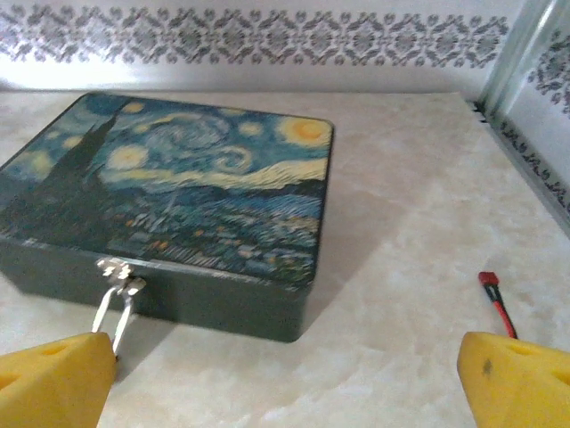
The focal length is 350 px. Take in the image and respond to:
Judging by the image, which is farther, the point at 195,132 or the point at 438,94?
the point at 438,94

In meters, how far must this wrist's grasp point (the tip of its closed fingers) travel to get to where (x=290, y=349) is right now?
0.18

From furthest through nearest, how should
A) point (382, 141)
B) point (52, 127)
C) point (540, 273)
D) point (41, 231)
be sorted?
point (382, 141) → point (540, 273) → point (52, 127) → point (41, 231)

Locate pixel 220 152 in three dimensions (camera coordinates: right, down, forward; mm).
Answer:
(-51, -51, 278)

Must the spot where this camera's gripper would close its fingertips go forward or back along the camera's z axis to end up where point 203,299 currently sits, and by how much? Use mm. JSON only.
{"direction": "forward", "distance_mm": 136}

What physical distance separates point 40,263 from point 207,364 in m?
0.13

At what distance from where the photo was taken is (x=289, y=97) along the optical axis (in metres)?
0.51

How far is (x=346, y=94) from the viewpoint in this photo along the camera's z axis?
522mm

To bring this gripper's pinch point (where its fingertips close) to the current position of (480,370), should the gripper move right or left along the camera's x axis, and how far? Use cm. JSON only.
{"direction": "right", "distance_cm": 4.8}

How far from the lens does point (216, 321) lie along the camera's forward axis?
0.25 metres

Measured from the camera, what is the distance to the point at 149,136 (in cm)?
29.0

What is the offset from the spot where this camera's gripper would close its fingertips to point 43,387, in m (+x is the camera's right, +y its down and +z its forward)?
(-0.048, -0.002, -0.025)

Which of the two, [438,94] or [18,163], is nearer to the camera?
[18,163]

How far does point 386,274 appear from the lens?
31.0cm

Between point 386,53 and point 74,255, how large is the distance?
1.558ft

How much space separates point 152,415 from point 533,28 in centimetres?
61.7

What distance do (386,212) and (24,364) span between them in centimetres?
33.1

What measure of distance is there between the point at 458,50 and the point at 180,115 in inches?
16.58

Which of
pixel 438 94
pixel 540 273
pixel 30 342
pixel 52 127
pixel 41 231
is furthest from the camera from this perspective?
pixel 438 94

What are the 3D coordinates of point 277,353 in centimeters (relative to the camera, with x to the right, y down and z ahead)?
(-0.6, 10.1, 25.9)

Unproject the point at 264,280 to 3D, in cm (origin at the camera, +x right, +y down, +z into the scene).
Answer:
(-1.2, 3.6, 20.3)

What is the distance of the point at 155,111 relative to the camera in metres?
0.32

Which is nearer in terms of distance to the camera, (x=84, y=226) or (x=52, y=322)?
(x=84, y=226)

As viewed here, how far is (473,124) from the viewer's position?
1.576ft

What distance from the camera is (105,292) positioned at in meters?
0.25

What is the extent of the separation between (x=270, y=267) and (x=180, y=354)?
11.0 cm

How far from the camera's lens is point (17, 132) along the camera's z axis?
430mm
